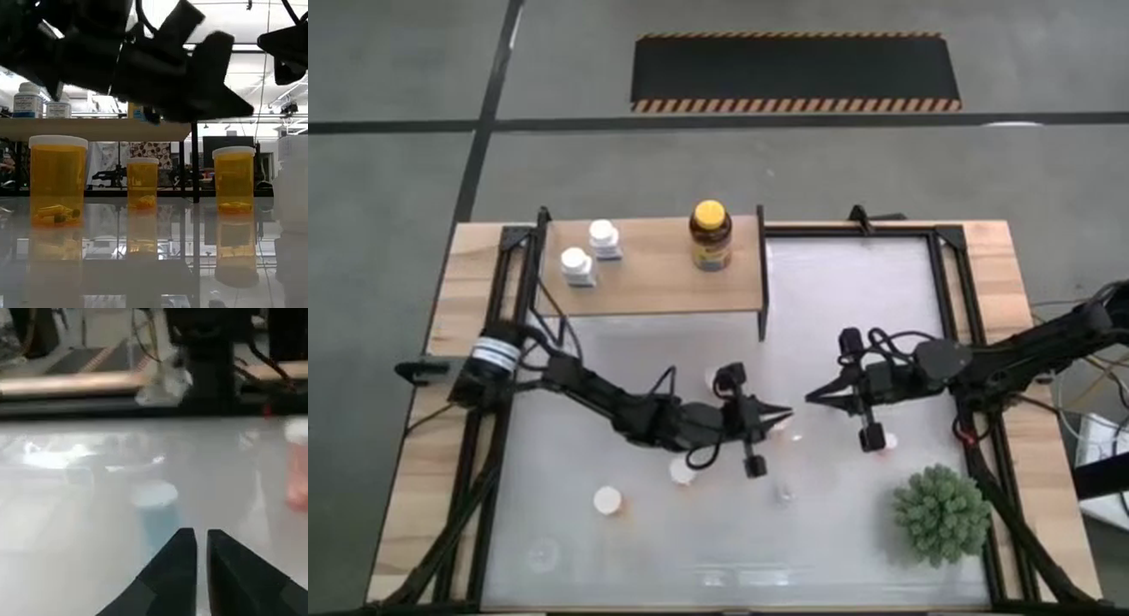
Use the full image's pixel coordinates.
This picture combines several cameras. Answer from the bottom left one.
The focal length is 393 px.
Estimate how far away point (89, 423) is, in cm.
47.1
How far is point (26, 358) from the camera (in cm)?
387.3
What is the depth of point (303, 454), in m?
0.266
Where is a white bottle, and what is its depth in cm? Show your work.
Position in the image: (156, 512)
Endpoints: (142, 520), (177, 507)
Size in the image = √((177 - 142)² + (520 - 507)²) = 37 px
True size ≈ 2.2 cm
Distance = focal length · true size / size in the image = 393 · 2.2 / 37 = 23.4 cm
